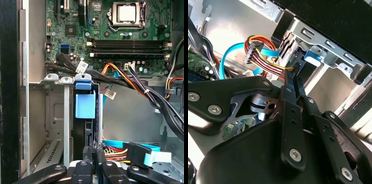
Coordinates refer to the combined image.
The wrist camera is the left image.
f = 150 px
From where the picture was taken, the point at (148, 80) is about 31.8 cm away.
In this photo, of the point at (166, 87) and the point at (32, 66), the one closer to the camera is the point at (32, 66).
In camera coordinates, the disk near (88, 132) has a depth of 16.9 cm.
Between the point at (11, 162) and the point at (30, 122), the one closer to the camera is the point at (11, 162).
